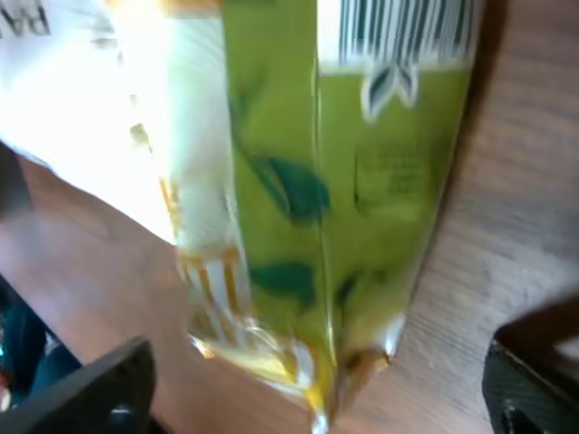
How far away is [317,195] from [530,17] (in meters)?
0.047

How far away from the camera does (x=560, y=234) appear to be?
0.238ft

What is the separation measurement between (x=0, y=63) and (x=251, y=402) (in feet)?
0.574

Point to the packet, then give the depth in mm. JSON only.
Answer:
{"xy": [334, 206], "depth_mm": 64}

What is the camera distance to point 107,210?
22.3 cm

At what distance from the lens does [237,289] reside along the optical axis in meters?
0.073

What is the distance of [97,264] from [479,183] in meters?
0.264

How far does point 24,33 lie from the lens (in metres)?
0.086

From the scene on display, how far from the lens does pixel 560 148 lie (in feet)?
0.220

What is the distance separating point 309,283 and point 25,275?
1.621 feet

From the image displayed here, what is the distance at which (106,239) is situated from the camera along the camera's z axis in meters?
0.242

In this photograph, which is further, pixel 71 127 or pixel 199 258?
pixel 71 127

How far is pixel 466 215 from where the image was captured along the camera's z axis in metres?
0.084

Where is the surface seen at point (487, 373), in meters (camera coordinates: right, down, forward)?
(0.048, 0.038, 0.092)

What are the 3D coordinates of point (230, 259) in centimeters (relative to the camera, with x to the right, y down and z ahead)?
(-1.0, 0.7, 6.9)

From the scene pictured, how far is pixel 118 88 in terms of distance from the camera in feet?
0.318

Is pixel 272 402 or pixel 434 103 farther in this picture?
pixel 272 402

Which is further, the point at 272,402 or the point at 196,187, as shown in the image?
the point at 272,402
